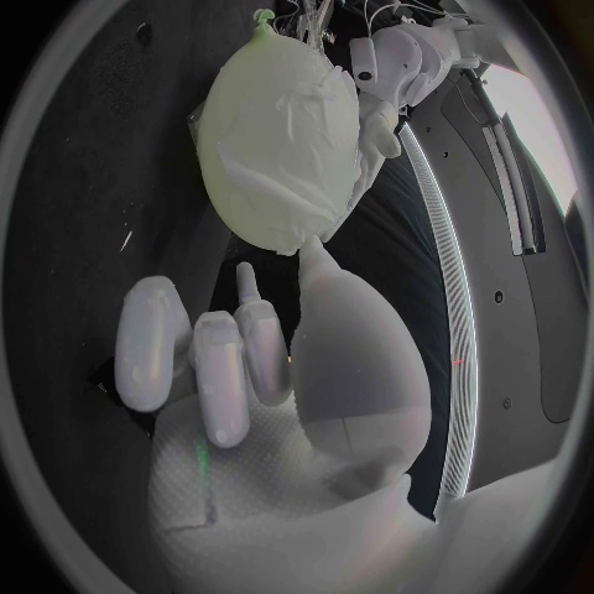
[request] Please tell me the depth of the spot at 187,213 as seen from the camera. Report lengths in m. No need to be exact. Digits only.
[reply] 0.16
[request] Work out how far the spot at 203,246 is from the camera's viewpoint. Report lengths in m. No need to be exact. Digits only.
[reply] 0.23
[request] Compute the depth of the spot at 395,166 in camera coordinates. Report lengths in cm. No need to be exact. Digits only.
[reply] 134
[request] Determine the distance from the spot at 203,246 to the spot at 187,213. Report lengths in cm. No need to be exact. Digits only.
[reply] 8
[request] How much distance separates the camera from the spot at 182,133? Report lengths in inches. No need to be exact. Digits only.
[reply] 4
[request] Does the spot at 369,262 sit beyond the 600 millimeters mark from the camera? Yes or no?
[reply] yes
